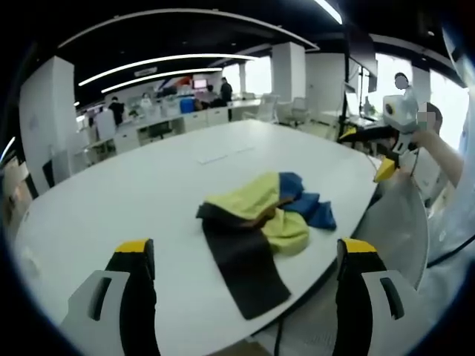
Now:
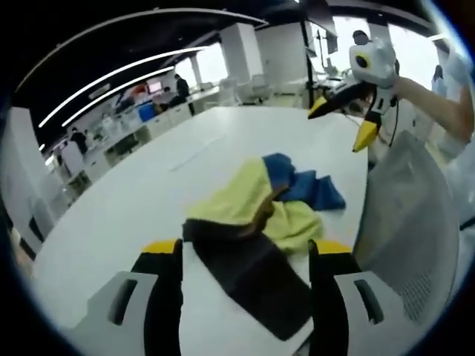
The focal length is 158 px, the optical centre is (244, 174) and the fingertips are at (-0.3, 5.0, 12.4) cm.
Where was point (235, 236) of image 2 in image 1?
[238, 225]
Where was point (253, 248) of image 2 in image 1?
[249, 238]
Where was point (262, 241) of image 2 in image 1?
[257, 234]
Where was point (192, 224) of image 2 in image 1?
[207, 207]
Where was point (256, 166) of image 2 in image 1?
[271, 178]
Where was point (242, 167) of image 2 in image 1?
[260, 176]
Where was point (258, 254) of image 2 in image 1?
[252, 243]
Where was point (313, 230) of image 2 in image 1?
[300, 237]
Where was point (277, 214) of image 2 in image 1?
[276, 218]
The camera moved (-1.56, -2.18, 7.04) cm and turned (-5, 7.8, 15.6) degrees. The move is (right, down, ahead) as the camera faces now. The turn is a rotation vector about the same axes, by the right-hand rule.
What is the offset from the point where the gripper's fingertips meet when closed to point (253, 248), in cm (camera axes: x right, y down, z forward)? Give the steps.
Match in image 1: (249, 238)
Lens distortion: too large to triangulate
Depth by eye ≈ 23.4 cm
Right of the camera ≈ 1.5 cm
Down from the camera ≈ 12.0 cm
Offset = (right, down, depth) - fingertips = (1.5, 12.0, 23.4) - (-0.3, 5.0, 12.4) = (1.8, 7.0, 11.0) cm
Between the fingers? no
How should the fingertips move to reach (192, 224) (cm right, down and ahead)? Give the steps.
Match in image 1: (207, 207)
Lens distortion: too large to triangulate
Depth by eye ≈ 26.5 cm
Right of the camera ≈ -9.4 cm
Down from the camera ≈ 9.1 cm
Offset = (right, down, depth) - fingertips = (-9.4, 9.1, 26.5) - (-0.3, 5.0, 12.4) = (-9.1, 4.1, 14.1) cm
Between the fingers? no
